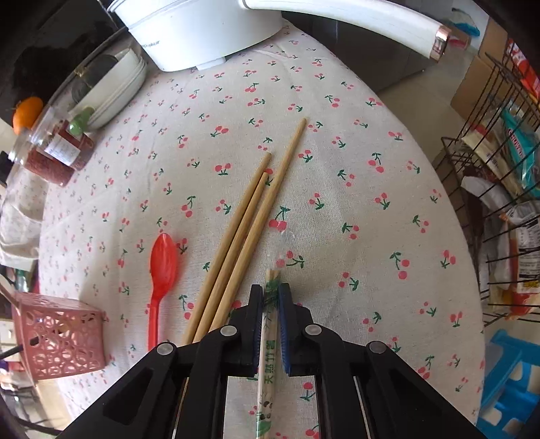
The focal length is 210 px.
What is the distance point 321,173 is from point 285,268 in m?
0.071

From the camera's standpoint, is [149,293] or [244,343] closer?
[244,343]

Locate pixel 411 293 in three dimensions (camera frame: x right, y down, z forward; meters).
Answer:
(0.089, 0.036, 0.107)

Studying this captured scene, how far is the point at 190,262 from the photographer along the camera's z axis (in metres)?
0.142

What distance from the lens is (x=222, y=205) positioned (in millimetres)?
148

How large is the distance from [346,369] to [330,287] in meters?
0.067

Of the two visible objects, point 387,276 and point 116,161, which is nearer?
point 387,276

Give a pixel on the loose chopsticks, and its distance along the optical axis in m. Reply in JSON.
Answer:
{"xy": [257, 231], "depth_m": 0.134}

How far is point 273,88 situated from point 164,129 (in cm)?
12.4

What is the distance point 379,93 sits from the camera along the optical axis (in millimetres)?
472

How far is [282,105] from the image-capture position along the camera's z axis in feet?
0.533

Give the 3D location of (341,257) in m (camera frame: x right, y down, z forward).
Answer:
(0.043, 0.012, 0.124)

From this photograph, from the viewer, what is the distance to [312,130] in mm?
151

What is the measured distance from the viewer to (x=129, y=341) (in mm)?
136

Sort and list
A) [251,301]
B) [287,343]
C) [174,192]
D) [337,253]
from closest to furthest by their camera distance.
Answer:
[287,343]
[251,301]
[337,253]
[174,192]

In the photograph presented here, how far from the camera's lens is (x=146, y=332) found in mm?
135

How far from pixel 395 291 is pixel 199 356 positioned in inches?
4.50

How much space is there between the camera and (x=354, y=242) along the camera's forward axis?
124mm
